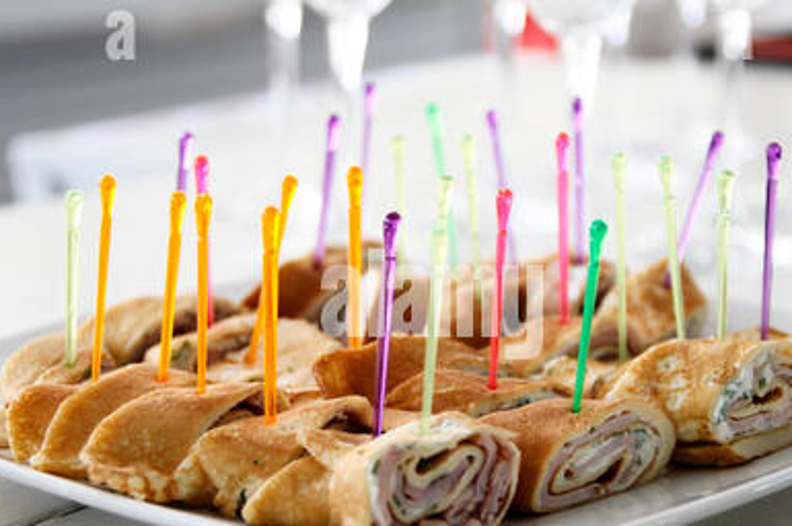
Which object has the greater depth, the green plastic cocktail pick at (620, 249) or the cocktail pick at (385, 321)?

the green plastic cocktail pick

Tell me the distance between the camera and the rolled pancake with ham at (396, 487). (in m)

0.570 m

